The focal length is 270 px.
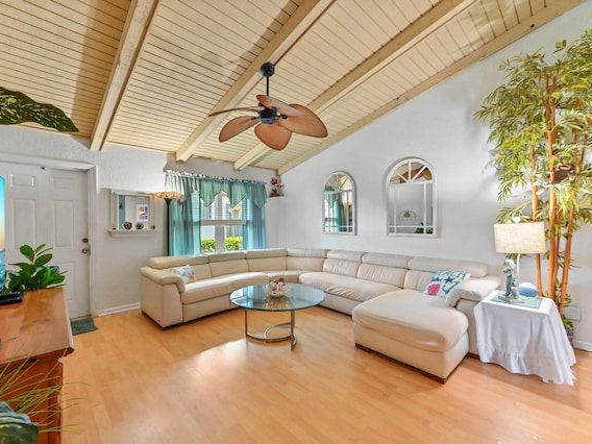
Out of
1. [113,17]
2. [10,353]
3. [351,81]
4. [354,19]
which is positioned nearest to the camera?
[10,353]

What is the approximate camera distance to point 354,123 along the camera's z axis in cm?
429

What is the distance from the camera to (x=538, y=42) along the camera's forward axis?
9.29 ft

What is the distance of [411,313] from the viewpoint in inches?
96.3

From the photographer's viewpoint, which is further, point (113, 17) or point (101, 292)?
point (101, 292)

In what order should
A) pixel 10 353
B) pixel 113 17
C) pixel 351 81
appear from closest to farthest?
1. pixel 10 353
2. pixel 113 17
3. pixel 351 81

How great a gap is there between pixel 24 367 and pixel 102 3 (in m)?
2.44

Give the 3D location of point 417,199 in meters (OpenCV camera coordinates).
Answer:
(1.68, -0.31, 3.79)

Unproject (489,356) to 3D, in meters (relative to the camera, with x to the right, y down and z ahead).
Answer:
(1.65, 1.15, 2.35)

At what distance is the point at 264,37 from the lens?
250 cm

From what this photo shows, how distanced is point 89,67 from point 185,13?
1104mm

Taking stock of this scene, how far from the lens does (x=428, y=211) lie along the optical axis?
145 inches

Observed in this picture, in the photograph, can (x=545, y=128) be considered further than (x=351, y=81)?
No

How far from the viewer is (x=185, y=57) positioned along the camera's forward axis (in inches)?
102

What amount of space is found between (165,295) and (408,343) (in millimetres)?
2616

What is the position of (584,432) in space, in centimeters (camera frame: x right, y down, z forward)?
(173, 127, 168)

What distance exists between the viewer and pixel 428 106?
3.60 metres

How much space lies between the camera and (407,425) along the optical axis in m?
1.71

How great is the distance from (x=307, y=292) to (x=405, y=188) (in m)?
2.07

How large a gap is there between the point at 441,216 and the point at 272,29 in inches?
115

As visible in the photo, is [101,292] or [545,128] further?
[101,292]

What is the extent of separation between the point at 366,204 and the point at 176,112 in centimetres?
300

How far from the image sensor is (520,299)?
232cm
